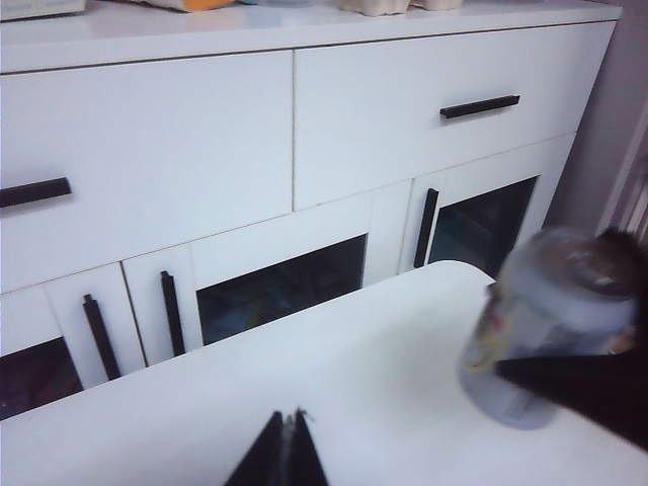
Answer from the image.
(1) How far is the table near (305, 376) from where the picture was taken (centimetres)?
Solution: approximately 50.5 centimetres
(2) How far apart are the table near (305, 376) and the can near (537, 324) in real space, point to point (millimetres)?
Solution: approximately 324 millimetres
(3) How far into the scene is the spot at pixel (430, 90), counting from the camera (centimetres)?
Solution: approximately 59.3 centimetres
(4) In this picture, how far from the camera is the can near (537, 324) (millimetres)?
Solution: approximately 228 millimetres
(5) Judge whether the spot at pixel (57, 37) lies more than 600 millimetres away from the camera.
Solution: no
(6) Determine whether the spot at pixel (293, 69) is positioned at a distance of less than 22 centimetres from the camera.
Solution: no
